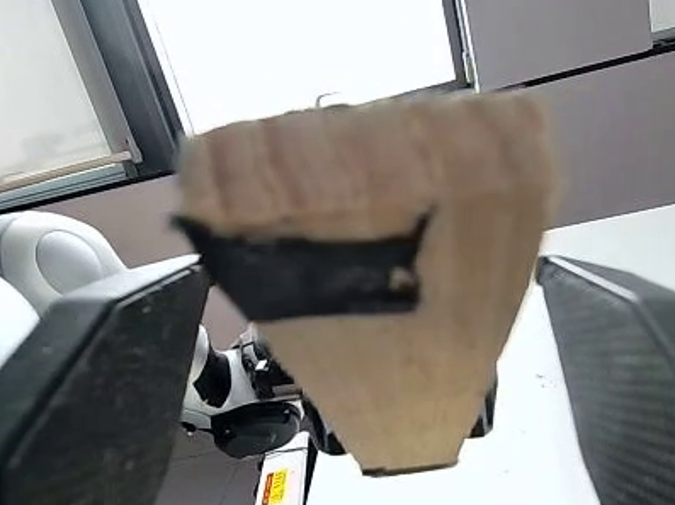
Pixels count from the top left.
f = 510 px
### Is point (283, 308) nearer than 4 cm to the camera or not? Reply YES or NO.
NO

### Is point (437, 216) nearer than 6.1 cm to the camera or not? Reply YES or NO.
NO

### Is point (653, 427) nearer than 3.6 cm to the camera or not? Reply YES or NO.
NO

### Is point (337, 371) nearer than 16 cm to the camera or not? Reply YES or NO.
YES

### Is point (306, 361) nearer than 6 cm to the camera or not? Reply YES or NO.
NO

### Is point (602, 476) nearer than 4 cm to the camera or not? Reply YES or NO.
NO

